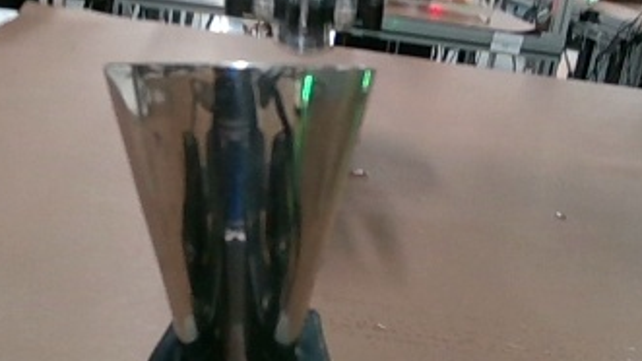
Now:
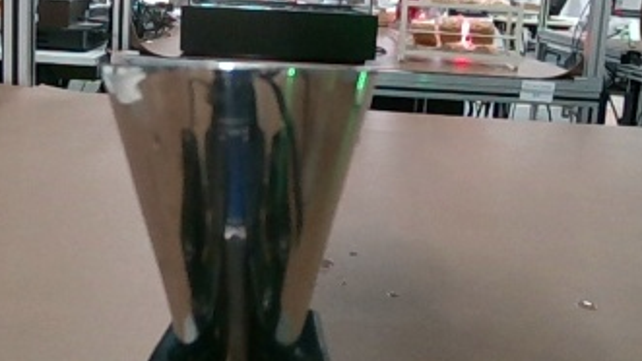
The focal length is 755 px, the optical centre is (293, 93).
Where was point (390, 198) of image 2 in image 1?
[402, 128]
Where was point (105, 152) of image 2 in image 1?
hidden
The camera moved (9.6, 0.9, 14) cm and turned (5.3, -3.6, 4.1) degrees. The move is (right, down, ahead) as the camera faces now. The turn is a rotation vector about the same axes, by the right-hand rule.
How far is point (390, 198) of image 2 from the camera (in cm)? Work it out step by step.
In image 1: (402, 128)
Lens distortion: small
Without the rotation = (402, 128) rotated by (-5.3, 3.6, -4.1) degrees = (457, 189)
Shift in x = 457 - 390 = 67 px
Pixels from centre = 457 - 293 = 164 px
Depth = (focal length · move right - pixels from centre · move ahead) / shift = (755 · 9.6 - 164 · 14) / 67 = (7248 - 2296) / 67 = 4952 / 67 = 73.9 cm
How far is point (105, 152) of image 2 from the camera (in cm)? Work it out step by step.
In image 1: hidden, so can't triangulate
Estimated depth ≈ 83.2 cm
